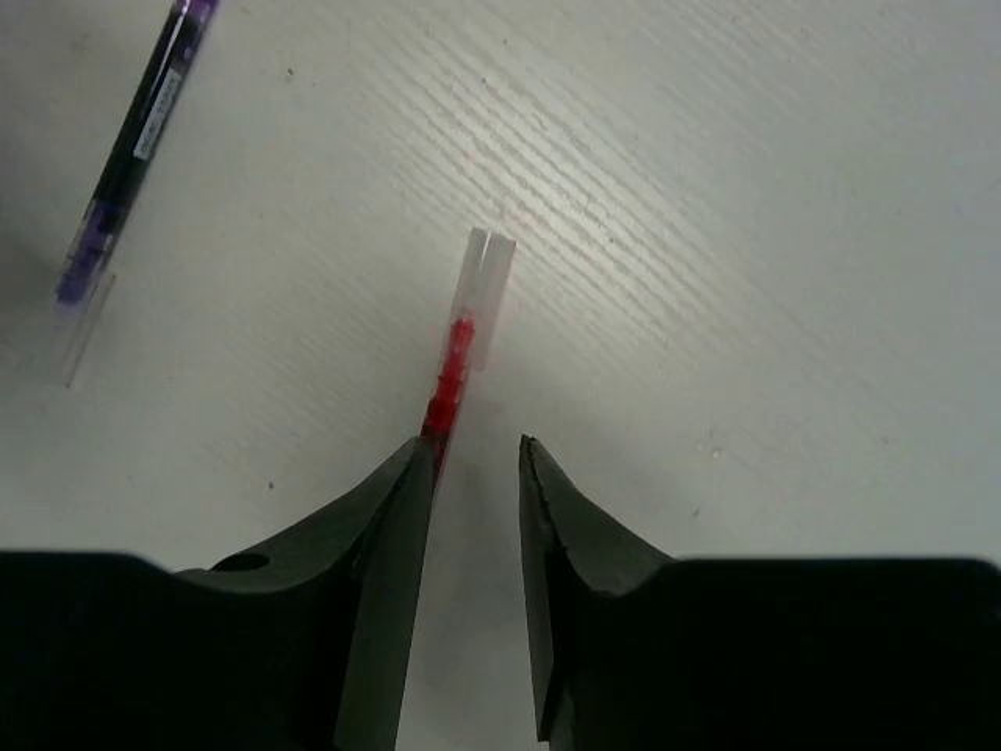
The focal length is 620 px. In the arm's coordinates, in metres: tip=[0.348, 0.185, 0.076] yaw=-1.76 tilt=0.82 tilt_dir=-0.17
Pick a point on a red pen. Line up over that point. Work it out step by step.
Red pen: at (485, 273)
Where the gripper would land: (485, 421)
Gap right in the picture ≈ 0.000 m
Gap up in the picture ≈ 0.050 m
Picture right, in the arm's axes = (cos(yaw), sin(yaw)) = (cos(-1.76), sin(-1.76)) = (-0.188, -0.982)
Picture up, in the arm's axes = (-sin(yaw), cos(yaw)) = (0.982, -0.188)
Move = gap right × picture right + gap up × picture up = 0.000 × (-0.188, -0.982) + 0.050 × (0.982, -0.188) = (0.049, -0.009) m
Goal = tip + move = (0.348, 0.185) + (0.049, -0.009) = (0.397, 0.176) m
Distance to move = √(0.049² + (-0.009)²) = 0.050 m
Lined up to begin with (within 0.02 m)? 0.050 ≥ 0.02, so no
